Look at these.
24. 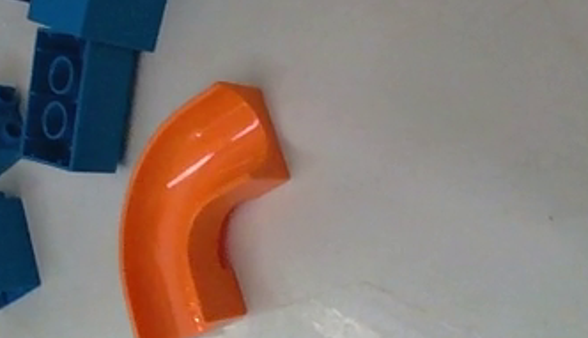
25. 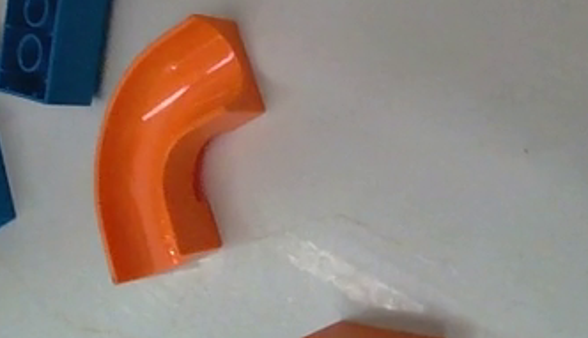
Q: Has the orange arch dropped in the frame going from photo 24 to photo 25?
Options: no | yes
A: no
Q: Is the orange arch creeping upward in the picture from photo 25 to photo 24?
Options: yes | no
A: no
